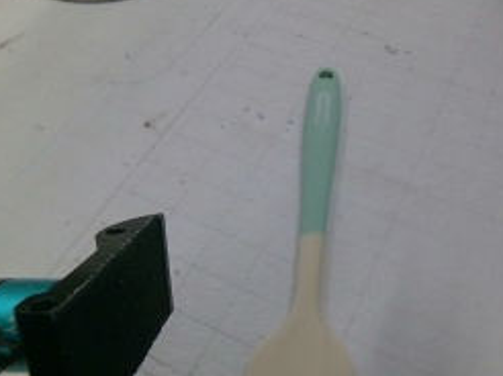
the handle at pixel [324, 95] width (real) = 17 mm.
camera-to-handle at pixel [324, 95] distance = 246 mm.
